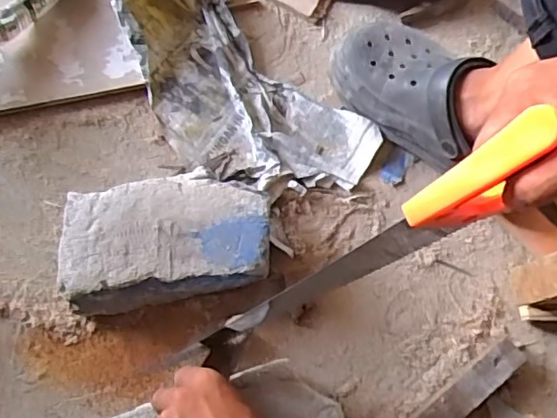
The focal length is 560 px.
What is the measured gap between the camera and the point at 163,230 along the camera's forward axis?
540 millimetres

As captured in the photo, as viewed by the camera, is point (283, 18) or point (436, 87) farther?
point (283, 18)

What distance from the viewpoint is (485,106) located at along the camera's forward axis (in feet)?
1.750

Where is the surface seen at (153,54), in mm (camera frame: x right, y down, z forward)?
(-144, -179, 647)

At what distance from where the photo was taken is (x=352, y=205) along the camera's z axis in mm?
625

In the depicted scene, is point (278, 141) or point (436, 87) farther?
point (278, 141)

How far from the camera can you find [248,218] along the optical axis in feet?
1.790

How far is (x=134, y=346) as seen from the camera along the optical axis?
0.583 metres

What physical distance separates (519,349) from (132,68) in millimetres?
525

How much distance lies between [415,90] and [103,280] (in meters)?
0.362

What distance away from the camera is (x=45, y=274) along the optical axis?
60.3 cm

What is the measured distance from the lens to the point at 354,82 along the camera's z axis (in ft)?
1.993

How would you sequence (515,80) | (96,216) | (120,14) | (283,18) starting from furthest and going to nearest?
(283,18), (120,14), (96,216), (515,80)

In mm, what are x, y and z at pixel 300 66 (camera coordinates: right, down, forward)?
(26, -171, 671)

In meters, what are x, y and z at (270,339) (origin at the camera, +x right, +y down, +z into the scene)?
(-0.008, 0.137, 0.588)

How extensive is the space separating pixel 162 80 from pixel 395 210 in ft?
1.005

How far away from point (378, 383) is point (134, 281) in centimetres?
26.9

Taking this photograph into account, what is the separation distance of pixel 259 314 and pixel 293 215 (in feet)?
0.375

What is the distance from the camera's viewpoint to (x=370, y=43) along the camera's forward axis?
0.606 m

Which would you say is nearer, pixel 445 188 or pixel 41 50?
pixel 445 188

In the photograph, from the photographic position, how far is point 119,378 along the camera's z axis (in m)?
0.576

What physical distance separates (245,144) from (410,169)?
191mm

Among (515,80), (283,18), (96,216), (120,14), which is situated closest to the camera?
(515,80)
